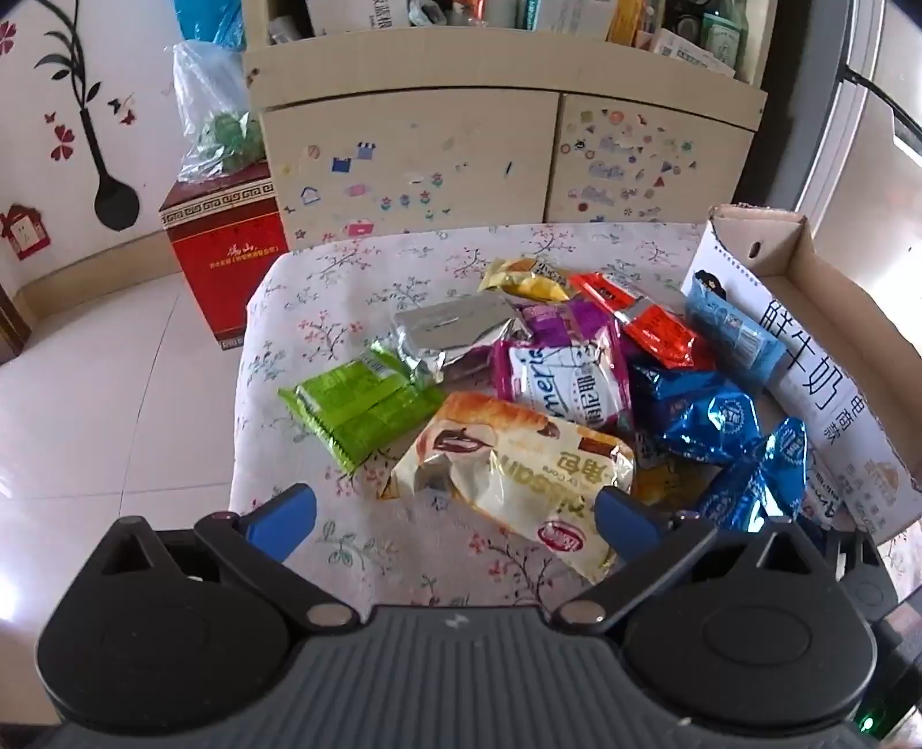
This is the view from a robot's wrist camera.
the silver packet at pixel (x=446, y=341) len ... 0.083 m.
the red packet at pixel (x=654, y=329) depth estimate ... 0.240 m.
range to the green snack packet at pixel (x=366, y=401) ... 0.253 m.
